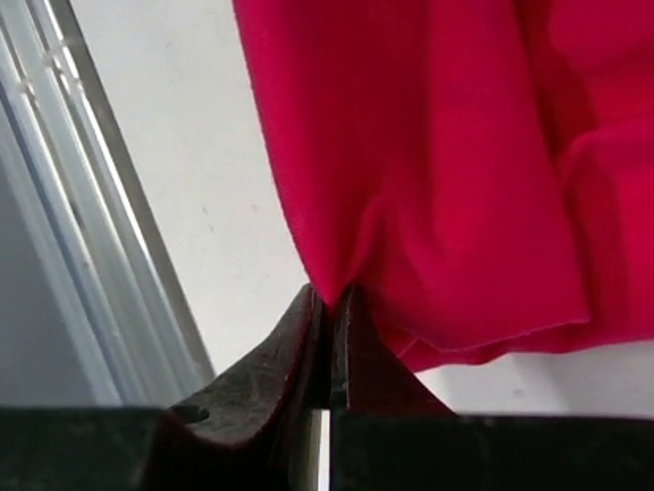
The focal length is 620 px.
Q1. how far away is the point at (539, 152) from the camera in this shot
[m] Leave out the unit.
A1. 0.152

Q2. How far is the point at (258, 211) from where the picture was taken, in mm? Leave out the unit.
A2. 241

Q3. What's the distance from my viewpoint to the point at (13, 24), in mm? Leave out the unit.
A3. 312

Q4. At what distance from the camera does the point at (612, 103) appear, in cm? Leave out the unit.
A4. 14.6

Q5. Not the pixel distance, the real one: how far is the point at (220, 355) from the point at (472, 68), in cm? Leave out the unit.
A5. 17.5

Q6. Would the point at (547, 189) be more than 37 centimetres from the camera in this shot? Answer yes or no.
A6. no

